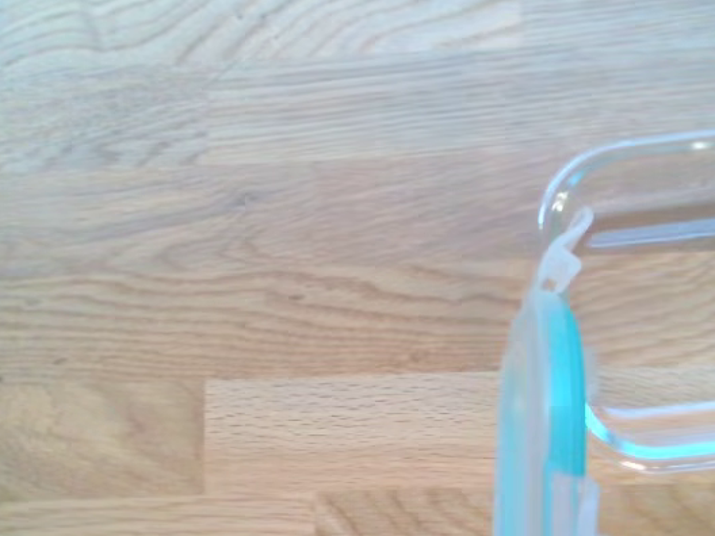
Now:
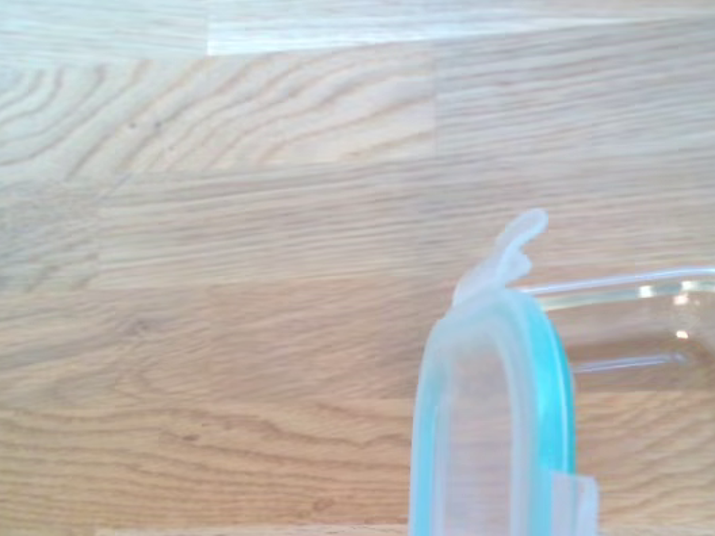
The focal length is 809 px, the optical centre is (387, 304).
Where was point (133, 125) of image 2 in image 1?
[240, 16]
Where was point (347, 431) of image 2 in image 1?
[442, 290]
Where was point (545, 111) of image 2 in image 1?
[618, 10]
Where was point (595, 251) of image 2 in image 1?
[665, 131]
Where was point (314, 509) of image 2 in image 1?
[411, 359]
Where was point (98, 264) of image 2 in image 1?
[206, 141]
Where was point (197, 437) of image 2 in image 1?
[301, 297]
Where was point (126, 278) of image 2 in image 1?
[233, 153]
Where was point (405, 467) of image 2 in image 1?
[495, 322]
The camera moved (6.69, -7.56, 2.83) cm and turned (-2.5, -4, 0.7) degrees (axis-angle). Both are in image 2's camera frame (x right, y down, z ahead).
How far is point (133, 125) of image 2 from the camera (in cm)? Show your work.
Same point in image 1: (240, 16)
Lens distortion: small
With the camera's turn undone = (240, 16) rotated by (2.5, 4, -0.7) degrees = (292, -20)
Parallax in x = 292 - 133 = 159 px
Pixels from centre = 292 - 387 = -95 px
Depth = (focal length × move right - pixels from centre × move ahead) / parallax = (809 × 6.69 - (-95) × 2.83) / 159 = (5412.21 - (-268.85)) / 159 = 5681.06 / 159 = 35.7 cm
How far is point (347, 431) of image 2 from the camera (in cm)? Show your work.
Same point in image 1: (442, 290)
Lens distortion: small
With the camera's turn undone = (442, 290) rotated by (2.5, 4, -0.7) degrees = (499, 253)
Parallax in y = 253 - 431 = -178 px
Pixels from centre = 253 - 304 = -51 px
Depth = (focal length × move down - pixels from centre × move ahead) / parallax = (809 × (-7.56) - (-51) × 2.83) / (-178) = (-6116.04 - (-144.33)) / (-178) = -5971.71 / (-178) = 33.5 cm
